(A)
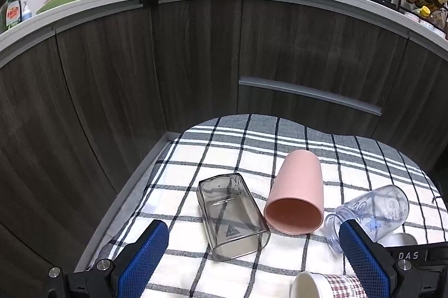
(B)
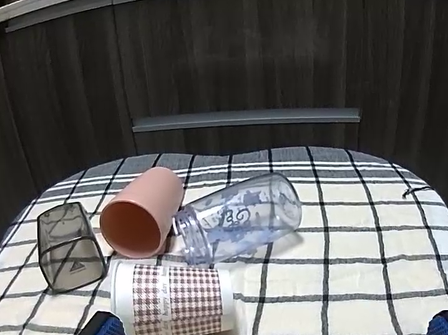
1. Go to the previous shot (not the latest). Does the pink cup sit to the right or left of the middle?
right
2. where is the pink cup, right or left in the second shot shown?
left
